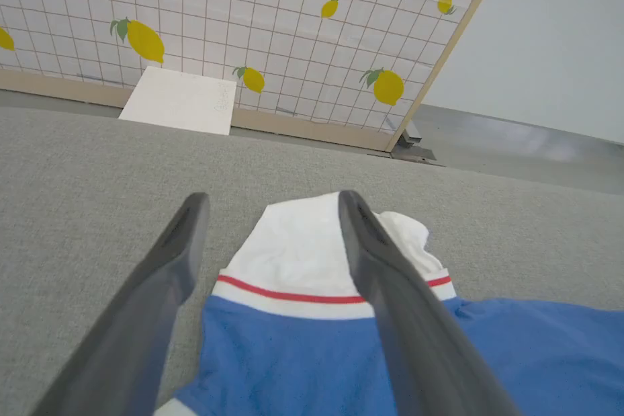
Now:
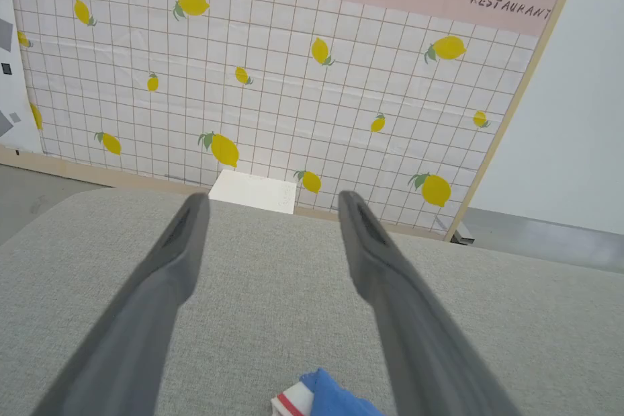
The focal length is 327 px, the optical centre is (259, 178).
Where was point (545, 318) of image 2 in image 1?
[486, 257]
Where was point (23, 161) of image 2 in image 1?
out of view
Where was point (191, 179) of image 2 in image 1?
[110, 79]
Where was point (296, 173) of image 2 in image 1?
[235, 70]
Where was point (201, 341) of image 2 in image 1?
[54, 343]
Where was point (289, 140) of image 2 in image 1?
[223, 28]
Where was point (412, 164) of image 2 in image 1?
[366, 58]
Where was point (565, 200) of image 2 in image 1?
[514, 96]
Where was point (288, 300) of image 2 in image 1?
hidden
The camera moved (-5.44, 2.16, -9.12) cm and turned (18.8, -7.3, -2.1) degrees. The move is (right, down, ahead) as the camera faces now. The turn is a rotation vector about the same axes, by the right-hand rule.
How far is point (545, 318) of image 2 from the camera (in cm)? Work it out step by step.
In image 1: (486, 257)
Lens distortion: too large to triangulate
Depth ≈ 30.6 cm
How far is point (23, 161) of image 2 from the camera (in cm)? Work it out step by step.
In image 1: out of view, so can't triangulate
Depth ≈ 107.1 cm
